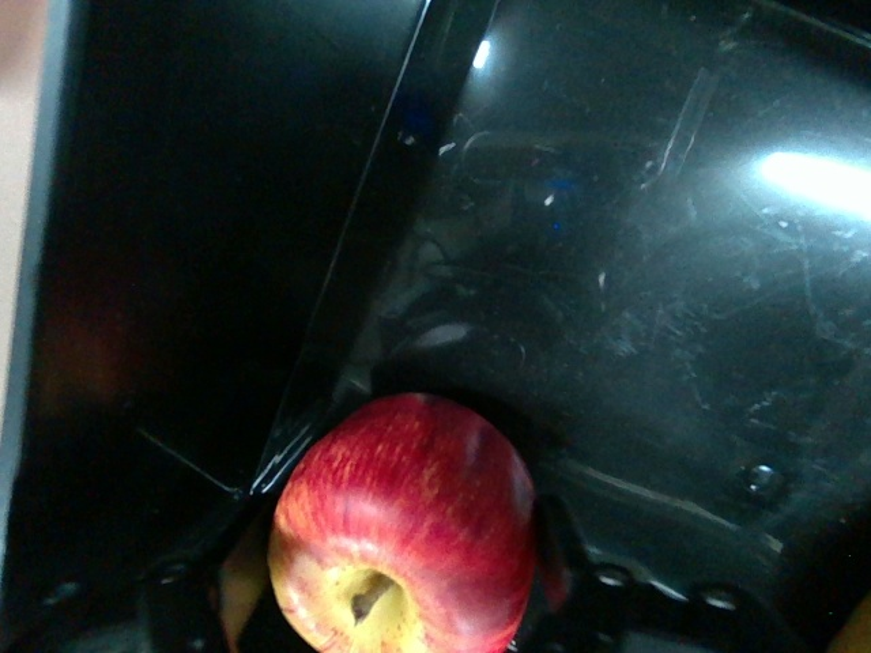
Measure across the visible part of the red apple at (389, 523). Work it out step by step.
Physical span ≈ 6.6 cm
Endpoints: (272, 523), (531, 523)
Span in the image = 531 − 272 = 259 px
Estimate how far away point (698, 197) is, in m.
0.14
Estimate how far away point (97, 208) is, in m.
0.08
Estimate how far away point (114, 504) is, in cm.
12.3
